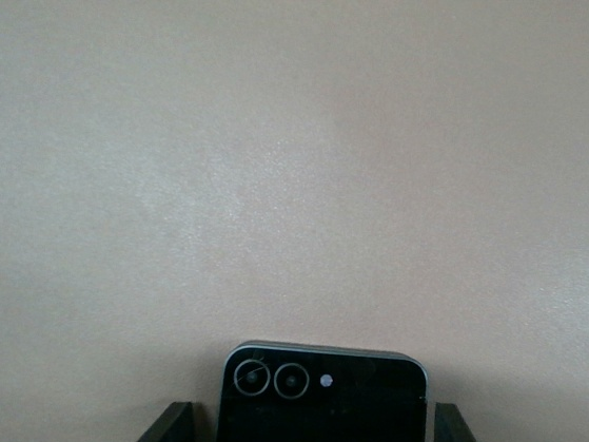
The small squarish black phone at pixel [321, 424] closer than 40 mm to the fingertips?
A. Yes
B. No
A.
